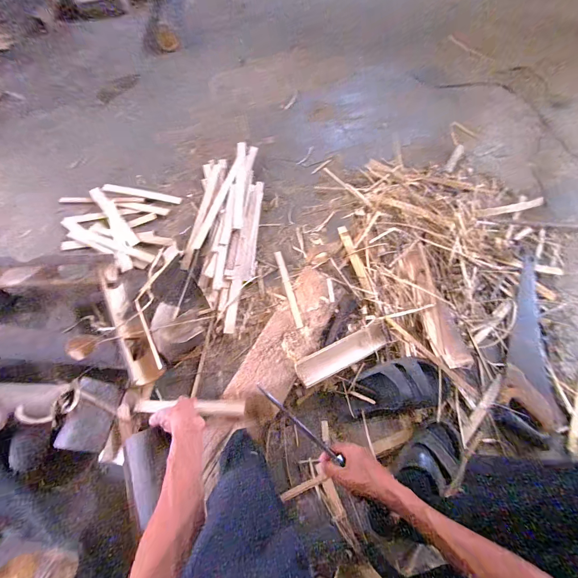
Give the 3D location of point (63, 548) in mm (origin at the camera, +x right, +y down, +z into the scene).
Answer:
(-395, 455, 512)

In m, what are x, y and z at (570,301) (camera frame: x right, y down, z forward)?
(0.742, 0.033, 0.769)

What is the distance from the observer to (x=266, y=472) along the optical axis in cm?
58.1

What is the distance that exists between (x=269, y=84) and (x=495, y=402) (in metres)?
1.28

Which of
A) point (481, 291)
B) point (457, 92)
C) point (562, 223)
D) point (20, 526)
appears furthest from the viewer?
point (457, 92)

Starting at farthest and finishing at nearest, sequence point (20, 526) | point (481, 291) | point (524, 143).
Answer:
1. point (524, 143)
2. point (481, 291)
3. point (20, 526)

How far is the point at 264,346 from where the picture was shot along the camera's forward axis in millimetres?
655

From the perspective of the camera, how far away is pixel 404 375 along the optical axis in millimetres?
648

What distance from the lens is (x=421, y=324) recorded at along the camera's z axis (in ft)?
2.24

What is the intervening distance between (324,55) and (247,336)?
3.609 ft

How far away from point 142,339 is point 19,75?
1.16 metres

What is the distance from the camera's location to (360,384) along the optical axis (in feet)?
2.13

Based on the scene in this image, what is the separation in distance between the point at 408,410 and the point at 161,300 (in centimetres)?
62.6

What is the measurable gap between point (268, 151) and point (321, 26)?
56.1cm

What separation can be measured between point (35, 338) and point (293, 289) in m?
0.61

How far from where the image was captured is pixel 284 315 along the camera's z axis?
0.69 meters

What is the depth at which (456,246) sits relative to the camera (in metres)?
0.75

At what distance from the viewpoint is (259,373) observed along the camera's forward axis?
631 mm

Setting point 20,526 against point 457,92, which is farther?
point 457,92

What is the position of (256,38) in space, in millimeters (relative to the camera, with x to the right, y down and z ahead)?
(-123, -952, 1108)

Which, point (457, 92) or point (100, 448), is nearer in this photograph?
point (100, 448)

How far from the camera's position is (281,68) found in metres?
1.14
